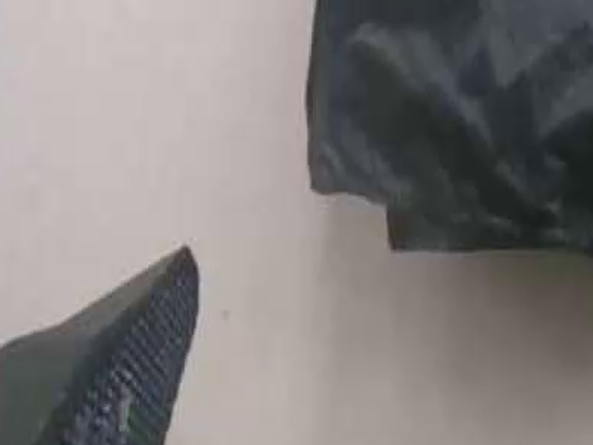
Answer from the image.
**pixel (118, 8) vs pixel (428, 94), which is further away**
Pixel (118, 8) is the farther one.

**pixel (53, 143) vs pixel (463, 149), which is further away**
Pixel (53, 143) is the farther one.

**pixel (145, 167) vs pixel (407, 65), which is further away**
Pixel (145, 167) is the farther one.

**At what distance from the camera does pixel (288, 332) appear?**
It's roughly 53.8 centimetres from the lens.

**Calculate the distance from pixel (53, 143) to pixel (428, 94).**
Around 34.8 centimetres, point to point.

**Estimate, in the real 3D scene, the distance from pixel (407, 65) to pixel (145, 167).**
Around 25.6 centimetres, point to point.

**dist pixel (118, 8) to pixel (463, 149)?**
roughly 30.9 centimetres

